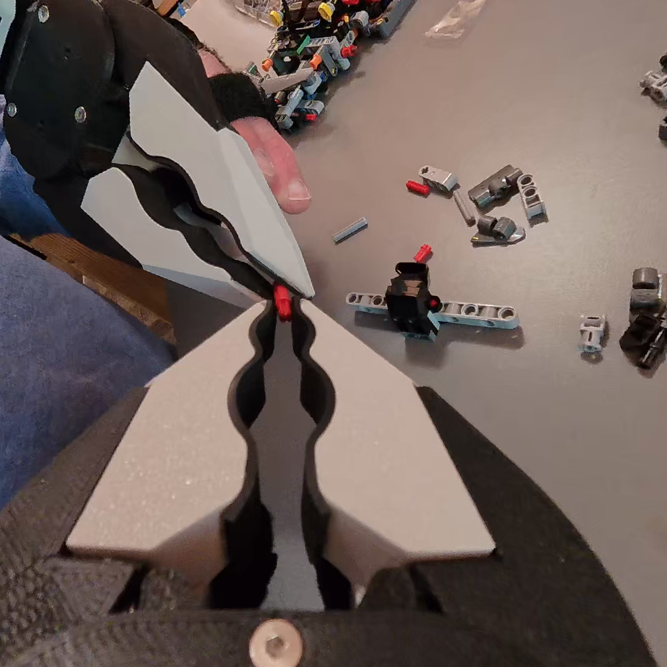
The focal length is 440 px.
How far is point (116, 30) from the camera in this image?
15.7cm

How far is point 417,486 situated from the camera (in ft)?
0.245

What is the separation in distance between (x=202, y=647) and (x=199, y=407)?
45 millimetres

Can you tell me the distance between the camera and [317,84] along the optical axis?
0.348m

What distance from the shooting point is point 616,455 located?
0.561 ft

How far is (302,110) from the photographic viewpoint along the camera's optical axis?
35.9 centimetres

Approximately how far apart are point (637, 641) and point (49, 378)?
229mm

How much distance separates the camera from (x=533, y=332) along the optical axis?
204mm

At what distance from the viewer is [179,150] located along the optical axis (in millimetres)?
154

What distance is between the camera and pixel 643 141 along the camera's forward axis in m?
0.218

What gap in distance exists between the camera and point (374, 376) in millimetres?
100

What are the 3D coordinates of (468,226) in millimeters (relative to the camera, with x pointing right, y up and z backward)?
(68, 56, -244)

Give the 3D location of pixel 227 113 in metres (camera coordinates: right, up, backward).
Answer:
(-0.046, 0.090, -0.179)

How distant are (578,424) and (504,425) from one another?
0.085 ft

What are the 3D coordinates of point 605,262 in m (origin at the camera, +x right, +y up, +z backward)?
(0.112, 0.029, -0.203)

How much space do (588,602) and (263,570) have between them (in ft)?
0.612
